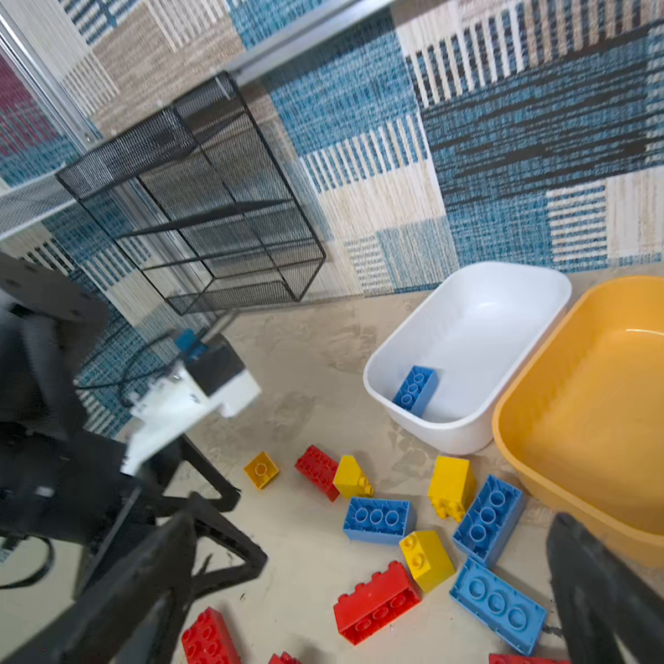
If this photo were rotated 90 degrees clockwise, would the blue lego at x=486, y=596 be above or below the blue brick at x=379, y=522? Below
If the arm must grab whichever item is horizontally nearer the right edge of the image, which does it take, the blue brick at x=379, y=522 or the blue lego at x=486, y=596? The blue lego
